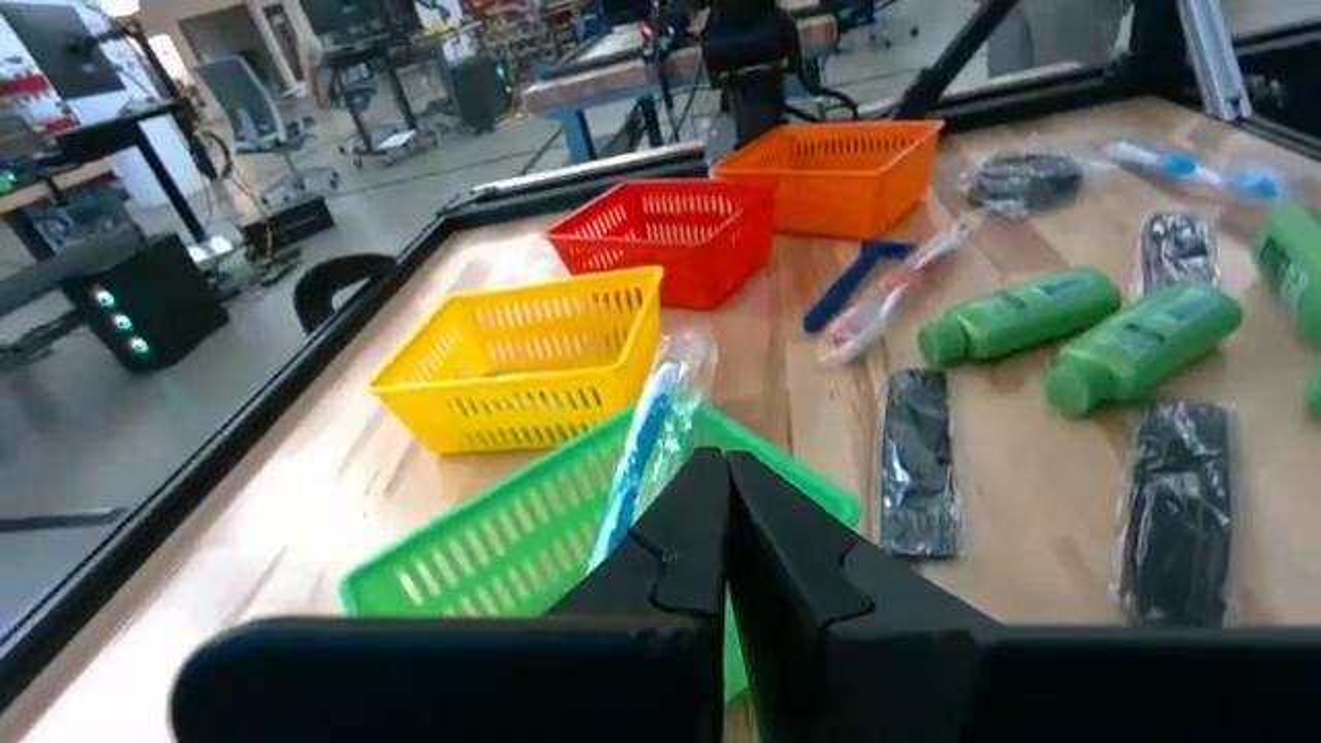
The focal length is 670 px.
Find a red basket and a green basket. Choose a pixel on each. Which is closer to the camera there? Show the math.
Red basket: at (682, 225), depth ≈ 54.7 cm
Green basket: at (492, 560), depth ≈ 25.9 cm
Compare the depths: 25.9 < 54.7
Closer to the camera: green basket
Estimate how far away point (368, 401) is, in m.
0.468
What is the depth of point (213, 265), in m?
3.348
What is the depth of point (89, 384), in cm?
280.5
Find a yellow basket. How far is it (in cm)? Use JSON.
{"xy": [543, 341], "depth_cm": 43.8}
